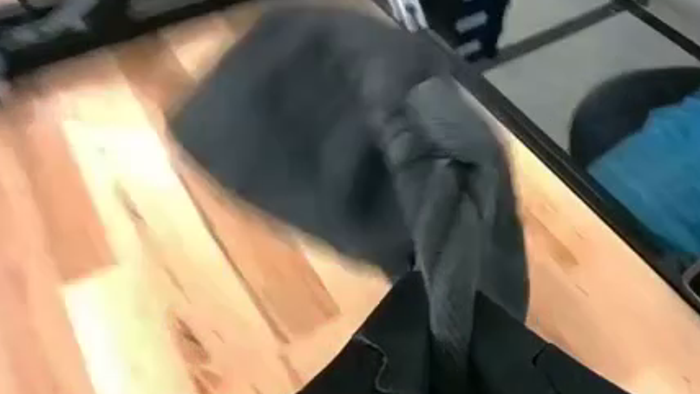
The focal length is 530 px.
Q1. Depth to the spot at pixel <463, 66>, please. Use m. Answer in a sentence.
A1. In camera coordinates, the spot at pixel <463, 66> has a depth of 0.453 m.

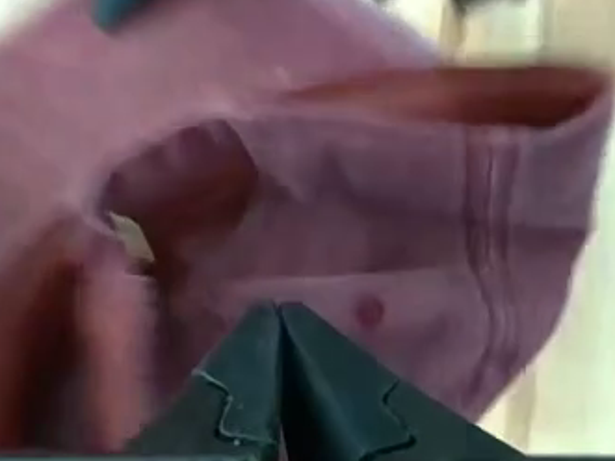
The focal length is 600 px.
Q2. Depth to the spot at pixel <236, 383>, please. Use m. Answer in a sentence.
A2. In camera coordinates, the spot at pixel <236, 383> has a depth of 0.073 m.

